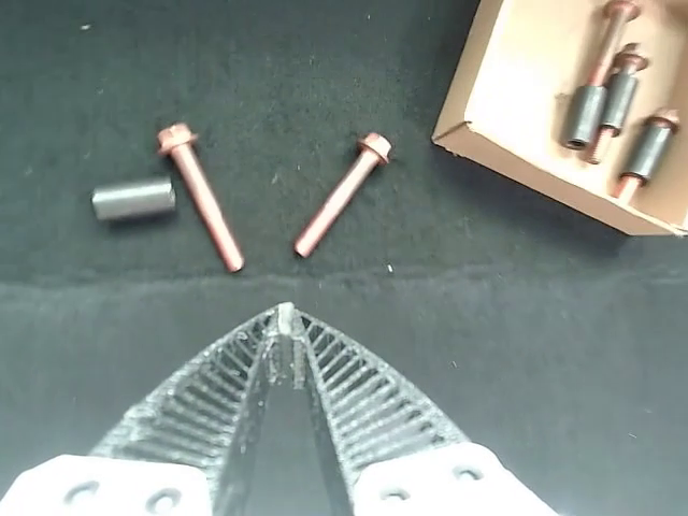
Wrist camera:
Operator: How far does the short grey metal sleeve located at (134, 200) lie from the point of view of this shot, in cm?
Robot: 21.7
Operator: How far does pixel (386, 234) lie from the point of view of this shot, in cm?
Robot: 25.0
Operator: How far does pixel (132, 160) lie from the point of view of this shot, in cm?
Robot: 22.5
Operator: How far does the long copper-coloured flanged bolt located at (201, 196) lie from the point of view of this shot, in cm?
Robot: 22.1
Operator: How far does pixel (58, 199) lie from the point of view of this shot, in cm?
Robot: 21.9
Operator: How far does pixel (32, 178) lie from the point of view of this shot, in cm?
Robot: 21.7
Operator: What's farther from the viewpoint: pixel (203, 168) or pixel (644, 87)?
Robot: pixel (644, 87)
